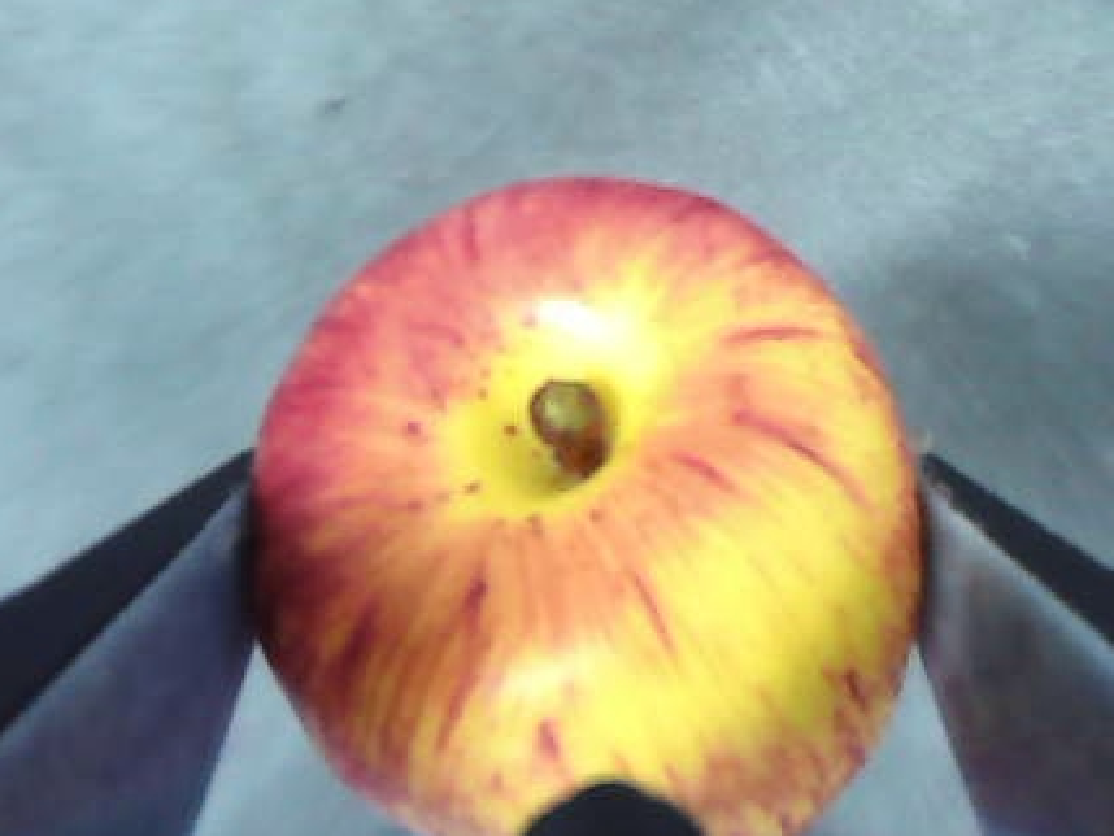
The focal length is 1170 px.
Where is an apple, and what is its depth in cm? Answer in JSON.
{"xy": [588, 507], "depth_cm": 10.1}
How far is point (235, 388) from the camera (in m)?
0.295
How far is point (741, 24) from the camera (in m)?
0.298
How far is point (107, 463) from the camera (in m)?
0.294
